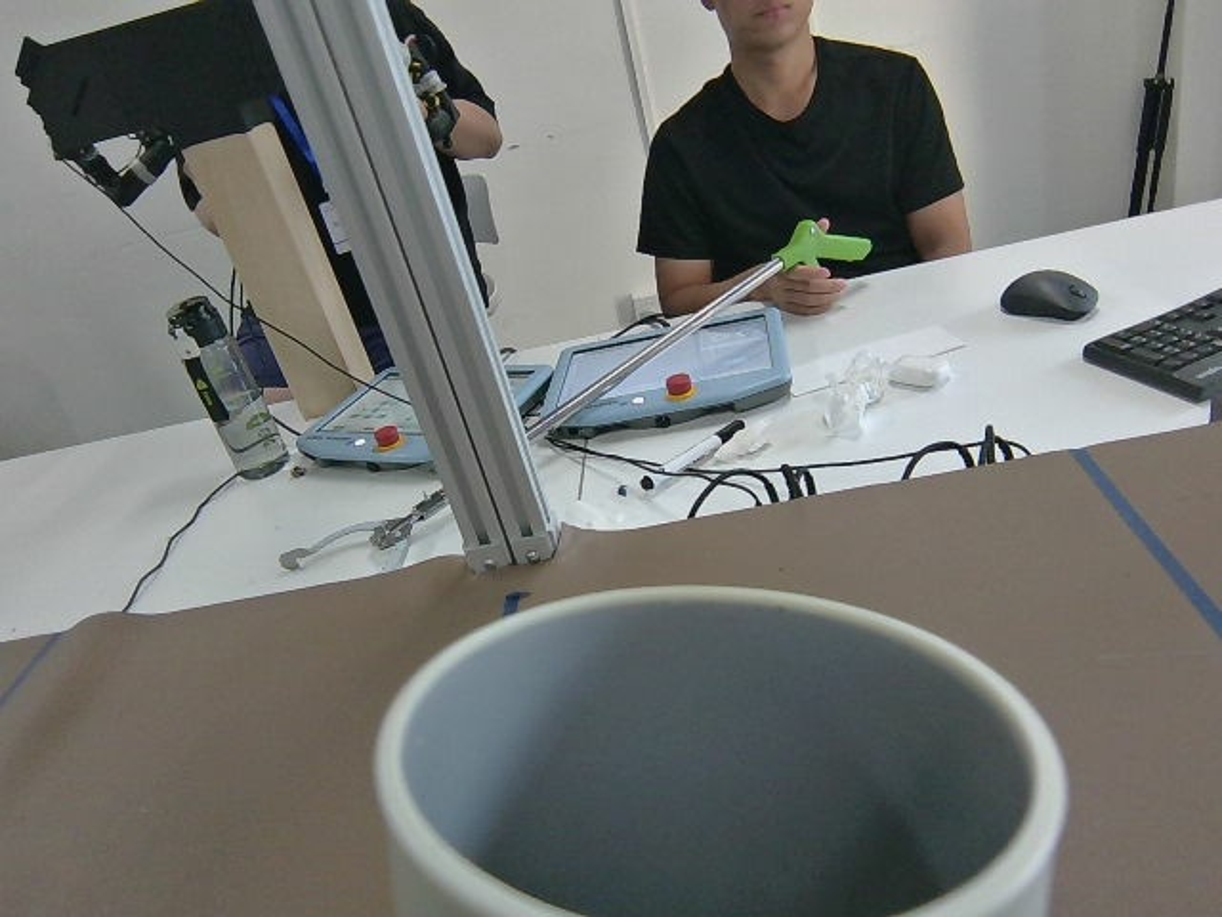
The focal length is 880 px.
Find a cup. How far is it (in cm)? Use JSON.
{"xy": [669, 749], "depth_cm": 15.1}
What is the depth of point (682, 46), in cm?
224.2
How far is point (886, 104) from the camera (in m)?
1.319
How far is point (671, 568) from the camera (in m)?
0.602
